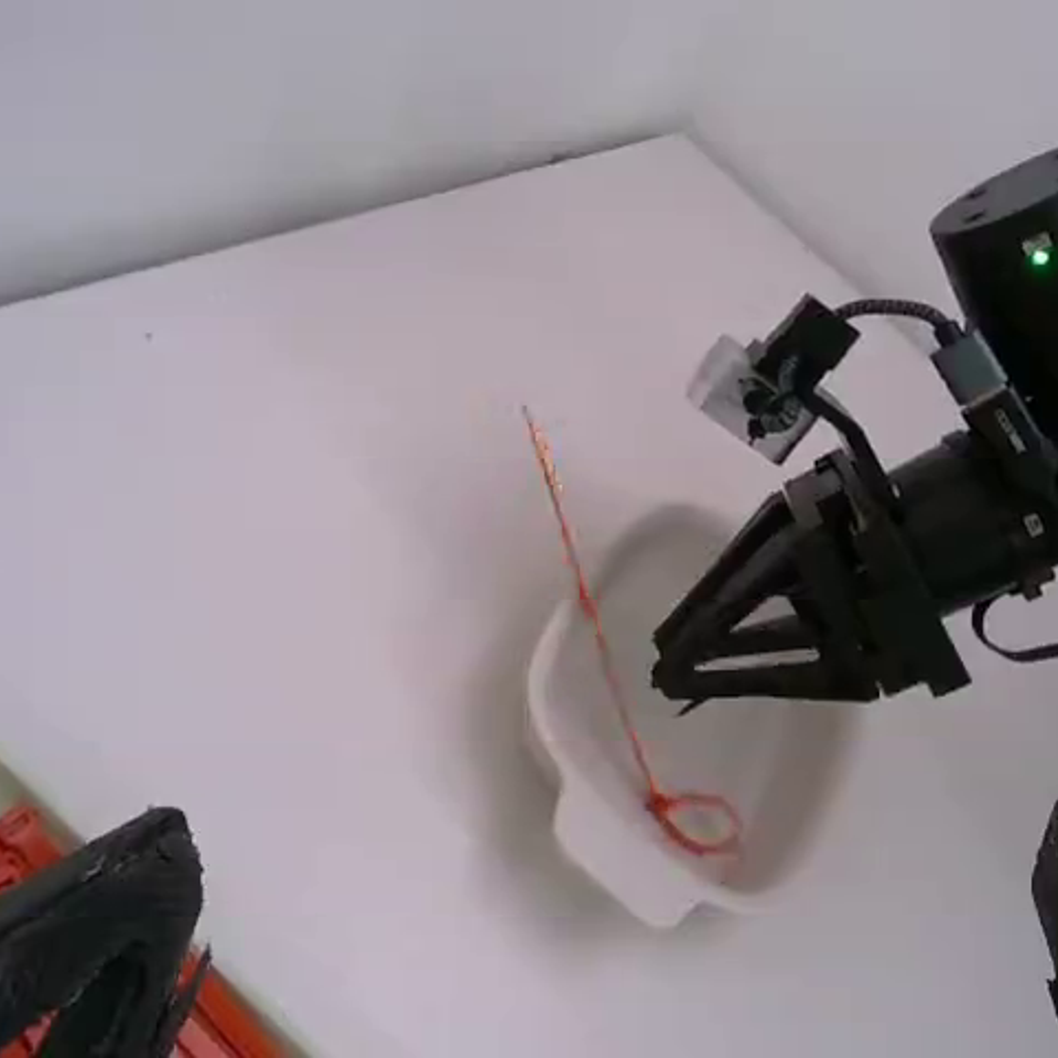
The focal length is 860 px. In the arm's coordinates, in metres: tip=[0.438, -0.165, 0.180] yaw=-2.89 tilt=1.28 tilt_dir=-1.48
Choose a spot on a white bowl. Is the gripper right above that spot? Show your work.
White bowl: pixel (556, 730)
Where the gripper would land: below the picture
Offset right in the picture ≈ 0.066 m
Offset up in the picture ≈ 0.131 m
Picture right, in the arm's axes = (cos(yaw), sin(yaw)) = (cos(-2.89), sin(-2.89)) = (-0.969, -0.249)
Picture up, in the arm's axes = (-sin(yaw), cos(yaw)) = (0.249, -0.969)
Move = offset right × picture right + offset up × picture up = 0.066 × (-0.969, -0.249) + 0.131 × (0.249, -0.969) = (-0.031, -0.143) m
New position = tip + move = (0.438, -0.165) + (-0.031, -0.143) = (0.407, -0.308) m
Length of the move = √((-0.031)² + (-0.143)²) = 0.146 m
Lined up (within 0.02 m)? 0.146 ≥ 0.02, so no
